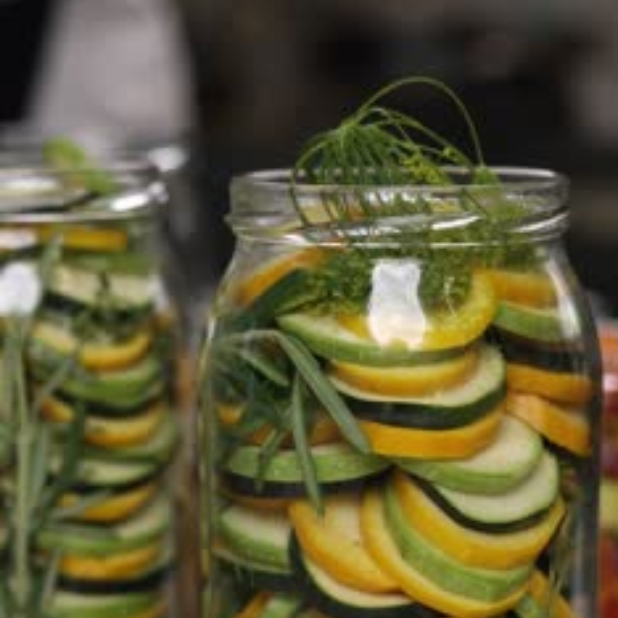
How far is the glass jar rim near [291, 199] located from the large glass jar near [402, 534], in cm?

~9.3 cm

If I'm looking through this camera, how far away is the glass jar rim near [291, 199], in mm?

~807 mm

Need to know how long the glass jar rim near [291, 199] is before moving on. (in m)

~0.088 m

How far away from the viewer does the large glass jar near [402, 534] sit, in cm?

~78.9 cm

